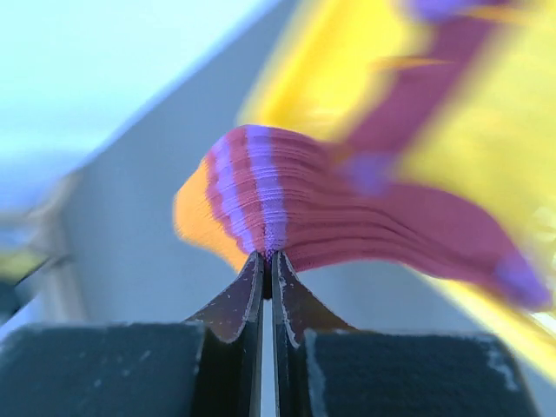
The distance from the camera to the spot at column 220, row 193 is 160 millimeters.
The distance separating the spot at column 220, row 193 and the spot at column 499, row 234 is roughly 216 millimeters.
The spot at column 499, row 234 appears at a camera distance of 252 millimeters.
Of the spot at column 502, row 95 and the spot at column 555, row 330, the shallower in depth is the spot at column 555, row 330.
From where the picture was taken, the spot at column 129, row 58 is about 479 millimeters away.
